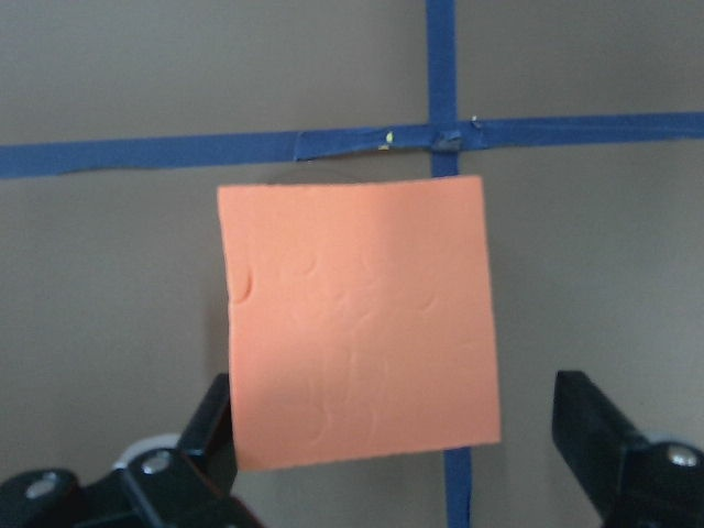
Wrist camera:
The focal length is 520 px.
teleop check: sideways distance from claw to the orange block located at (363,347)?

left 0.4 inches

